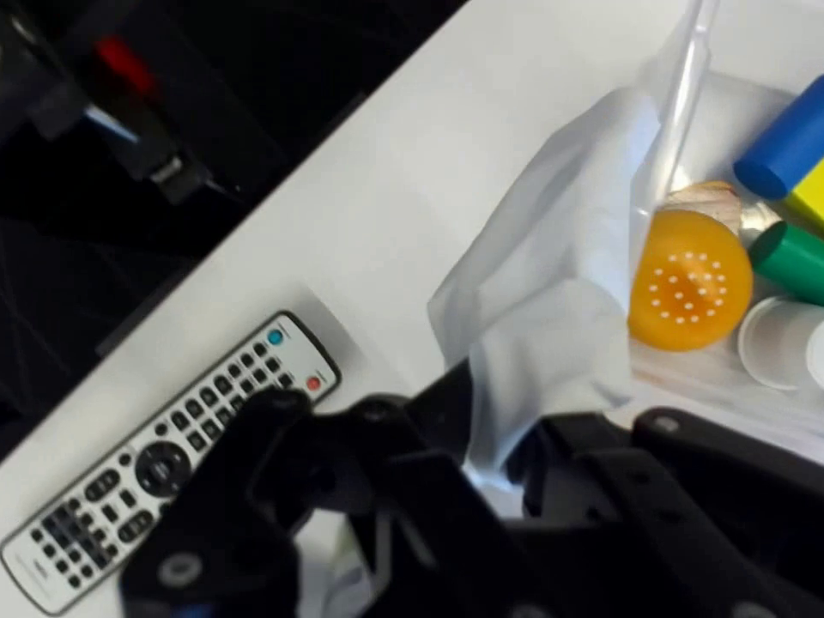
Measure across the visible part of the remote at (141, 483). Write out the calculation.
Physical size: about 20.9 cm
Endpoints: (17, 586), (317, 338)
Size in pixels = sqrt((317 - 17)^2 + (586 - 338)^2) = 389 px
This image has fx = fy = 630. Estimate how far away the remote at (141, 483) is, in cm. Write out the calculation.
Depth = focal length * physical size / size in pixels = 630 * 20.9 / 389 = 33.8 cm
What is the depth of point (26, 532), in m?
0.342
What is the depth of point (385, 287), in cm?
35.7
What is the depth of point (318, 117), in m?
1.179
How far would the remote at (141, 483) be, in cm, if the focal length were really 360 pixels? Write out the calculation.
Depth = focal length * physical size / size in pixels = 360 * 20.9 / 389 = 19.3 cm
